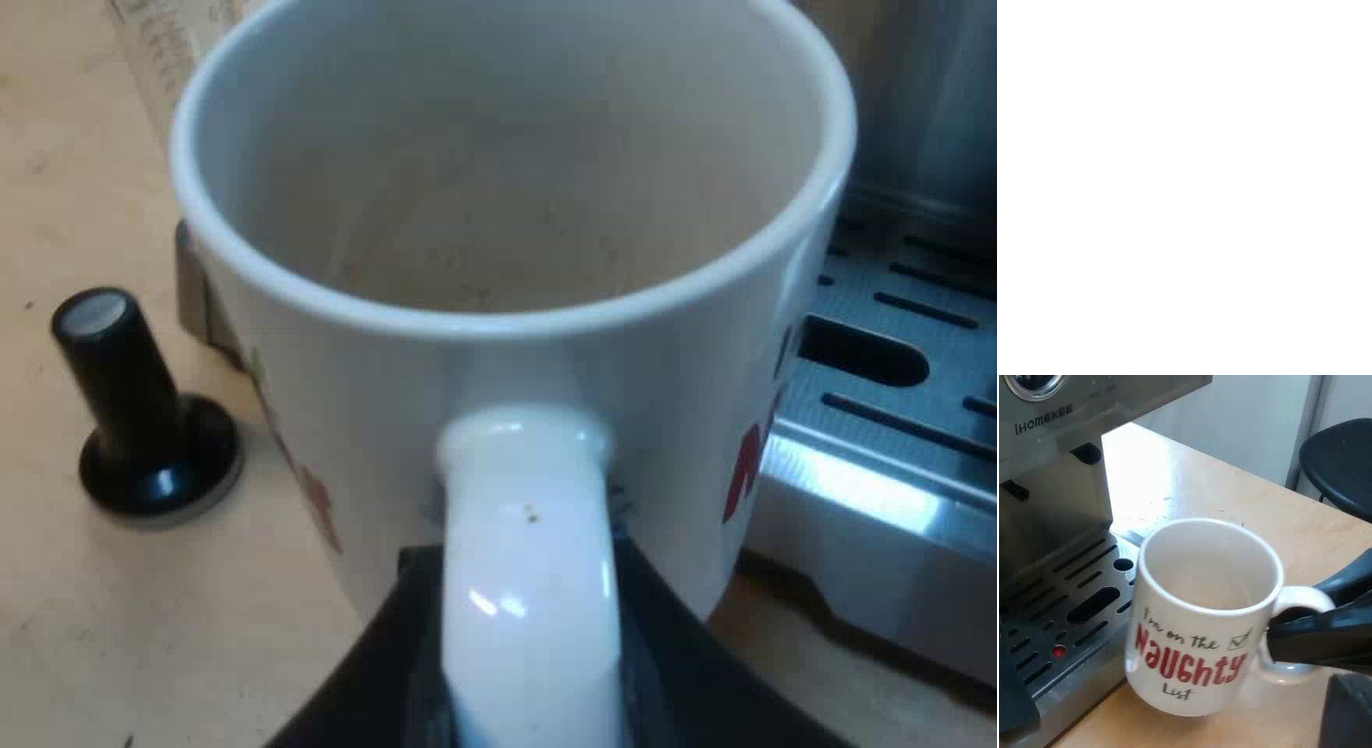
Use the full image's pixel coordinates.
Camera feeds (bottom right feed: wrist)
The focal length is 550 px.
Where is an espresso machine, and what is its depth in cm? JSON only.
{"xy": [1025, 447], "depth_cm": 28.2}
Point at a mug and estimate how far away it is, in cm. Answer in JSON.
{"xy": [1202, 616], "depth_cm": 28.2}
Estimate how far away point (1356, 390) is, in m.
1.207
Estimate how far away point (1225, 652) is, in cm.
30.3
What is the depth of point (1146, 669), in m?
0.335
